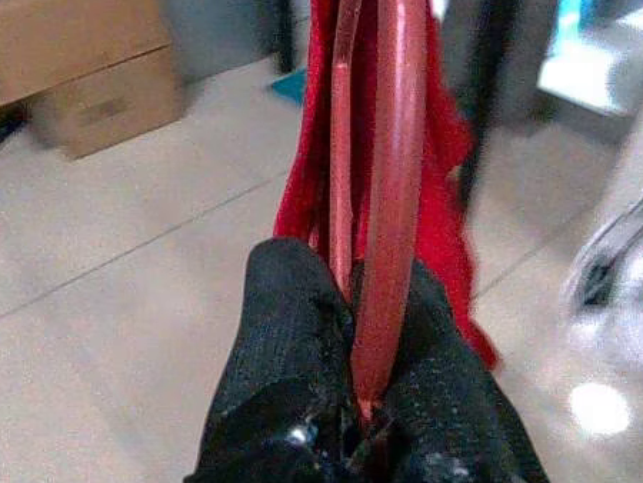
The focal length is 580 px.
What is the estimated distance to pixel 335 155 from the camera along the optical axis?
12.3 cm

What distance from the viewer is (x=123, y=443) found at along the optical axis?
88.3 cm

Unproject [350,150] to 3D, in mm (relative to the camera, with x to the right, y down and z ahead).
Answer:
(7, -20, 128)

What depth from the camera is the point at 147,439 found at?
2.919 ft

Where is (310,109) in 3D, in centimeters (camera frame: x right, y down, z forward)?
(-0.3, -3.2, 13.9)

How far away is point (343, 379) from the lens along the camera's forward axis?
62mm

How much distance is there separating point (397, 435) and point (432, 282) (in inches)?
1.00

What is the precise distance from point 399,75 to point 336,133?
0.069 metres

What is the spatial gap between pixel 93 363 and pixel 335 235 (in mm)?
969

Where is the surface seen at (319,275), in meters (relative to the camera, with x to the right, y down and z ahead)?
(0.000, 0.005, 0.078)

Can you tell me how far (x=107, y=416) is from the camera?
0.911m

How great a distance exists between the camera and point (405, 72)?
5.5 cm

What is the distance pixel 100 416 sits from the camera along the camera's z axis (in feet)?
2.984

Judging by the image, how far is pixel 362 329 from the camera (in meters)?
0.063

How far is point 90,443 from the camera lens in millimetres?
878

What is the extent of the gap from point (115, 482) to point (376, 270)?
0.911m
